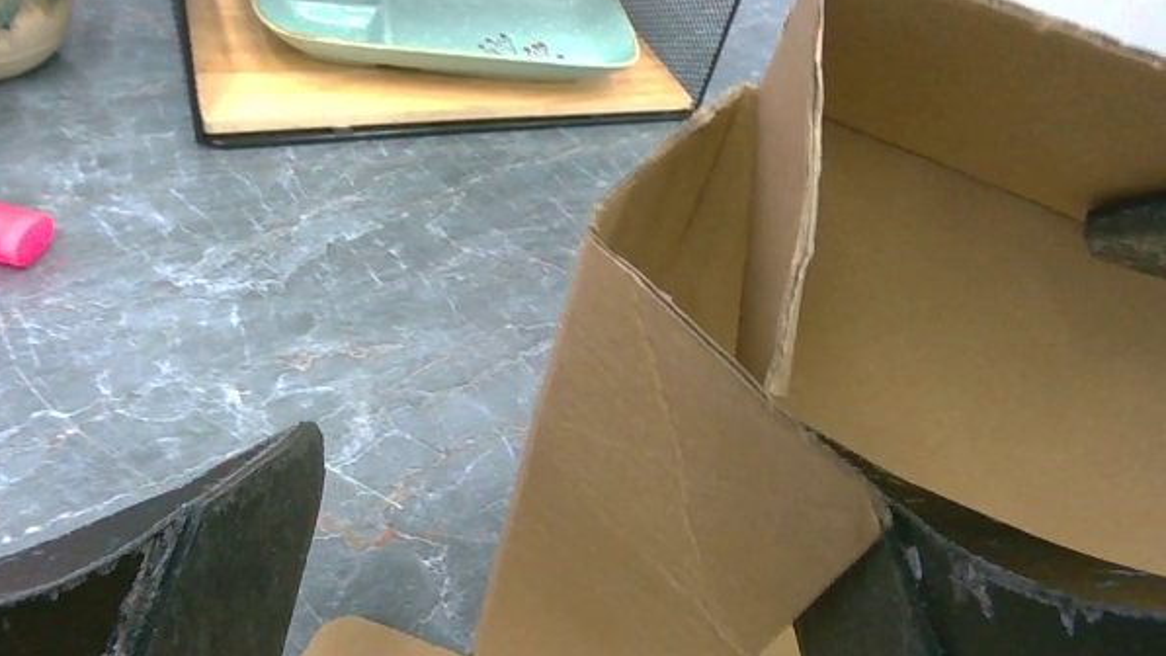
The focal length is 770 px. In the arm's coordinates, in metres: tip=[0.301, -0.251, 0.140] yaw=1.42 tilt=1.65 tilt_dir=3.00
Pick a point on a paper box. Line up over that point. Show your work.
Paper box: pixel (842, 323)
Spot straight below the gripper: (543, 441)
Gap right in the image: about 0.066 m
Gap up in the image: about 0.032 m
Image right, in the arm's axes = (cos(yaw), sin(yaw)) = (cos(1.42), sin(1.42)) = (0.150, 0.989)
Image up, in the arm's axes = (-sin(yaw), cos(yaw)) = (-0.989, 0.150)
Move = gap right * image right + gap up * image up = 0.066 * (0.150, 0.989) + 0.032 * (-0.989, 0.150) = (-0.022, 0.070) m
Goal = tip + move = (0.301, -0.251) + (-0.022, 0.070) = (0.279, -0.181) m
Distance to move = sqrt((-0.022)^2 + 0.070^2) = 0.073 m
Lined up before the move (within 0.02 m)? 0.073 >= 0.02, so no
